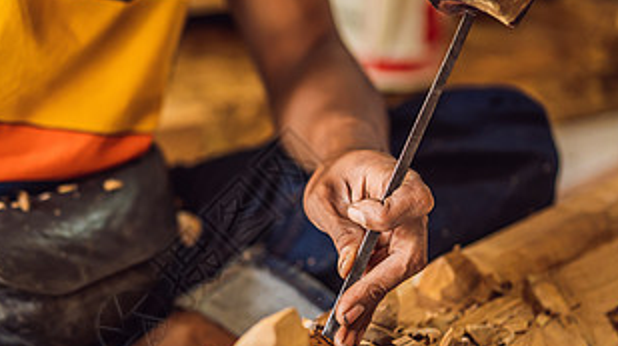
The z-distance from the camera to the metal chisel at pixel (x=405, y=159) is 859 mm.
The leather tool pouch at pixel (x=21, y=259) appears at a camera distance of 1001 mm.
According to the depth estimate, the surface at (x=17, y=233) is 1013 mm from the camera.
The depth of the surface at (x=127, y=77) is 1114 mm.
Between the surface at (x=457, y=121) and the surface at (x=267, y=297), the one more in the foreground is the surface at (x=267, y=297).
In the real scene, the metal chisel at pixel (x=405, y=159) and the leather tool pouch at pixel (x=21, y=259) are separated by 329 mm, point to point.
